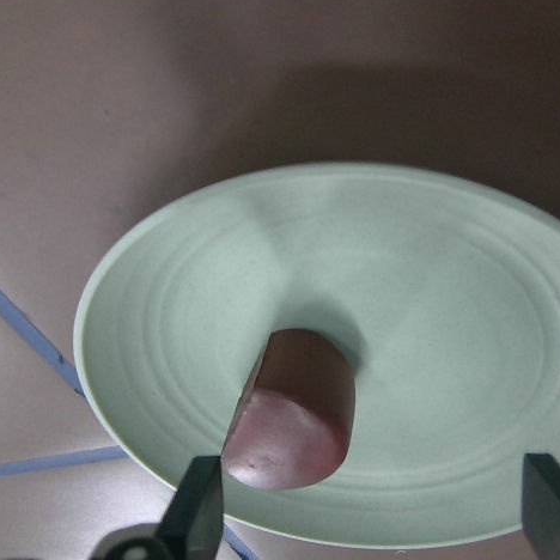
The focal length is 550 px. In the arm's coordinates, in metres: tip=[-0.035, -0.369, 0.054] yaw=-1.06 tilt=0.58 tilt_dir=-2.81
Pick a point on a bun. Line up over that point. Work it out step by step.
Bun: at (292, 411)
Spot straight below the gripper: (377, 338)
Offset right in the image ≈ -0.026 m
Offset up in the image ≈ -0.001 m
Image right, in the arm's axes = (cos(yaw), sin(yaw)) = (cos(-1.06), sin(-1.06)) = (0.489, -0.872)
Image up, in the arm's axes = (-sin(yaw), cos(yaw)) = (0.872, 0.489)
Move = offset right · image right + offset up · image up = -0.026 · (0.489, -0.872) + (-0.001) · (0.872, 0.489) = (-0.014, 0.022) m
New position = tip + move = (-0.035, -0.369) + (-0.014, 0.022) = (-0.049, -0.347) m
Length of the move = √((-0.014)² + 0.022²) = 0.026 m
Lined up to begin with (within 0.02 m)? 0.026 ≥ 0.02, so no
